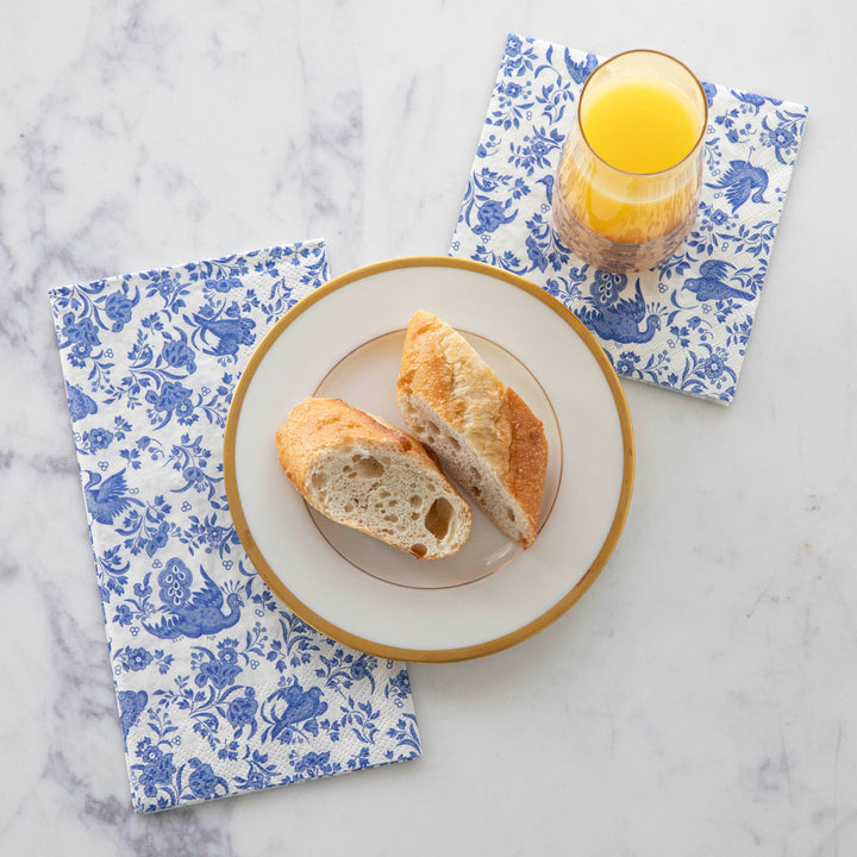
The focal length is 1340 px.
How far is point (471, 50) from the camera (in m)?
0.575
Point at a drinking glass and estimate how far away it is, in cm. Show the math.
Pixel: (631, 162)
Endpoints: (610, 269), (657, 52)
Apparent span = sqrt((657 - 610)**2 + (269 - 52)**2) = 222 px
Real span ~ 8.5 cm
Distance = focal length * real span / apparent span = 1340 * 8.5 / 222 = 51.3 cm
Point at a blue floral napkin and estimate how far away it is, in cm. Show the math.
Pixel: (188, 551)
Endpoints: (141, 275), (260, 784)
Apparent span = sqrt((260 - 141)**2 + (784 - 275)**2) = 523 px
Real span ~ 21.7 cm
Distance = focal length * real span / apparent span = 1340 * 21.7 / 523 = 55.6 cm
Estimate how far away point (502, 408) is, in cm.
51.9
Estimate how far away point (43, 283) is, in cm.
57.3
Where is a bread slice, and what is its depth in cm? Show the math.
Pixel: (473, 425)
Endpoints: (411, 320), (537, 530)
Apparent span = sqrt((537 - 411)**2 + (530 - 320)**2) = 245 px
Real span ~ 9.5 cm
Distance = focal length * real span / apparent span = 1340 * 9.5 / 245 = 52.0 cm
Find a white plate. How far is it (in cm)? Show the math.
Pixel: (367, 379)
Endpoints: (417, 257), (445, 657)
Apparent span = sqrt((445 - 417)**2 + (657 - 257)**2) = 401 px
Real span ~ 16.1 cm
Distance = focal length * real span / apparent span = 1340 * 16.1 / 401 = 53.8 cm
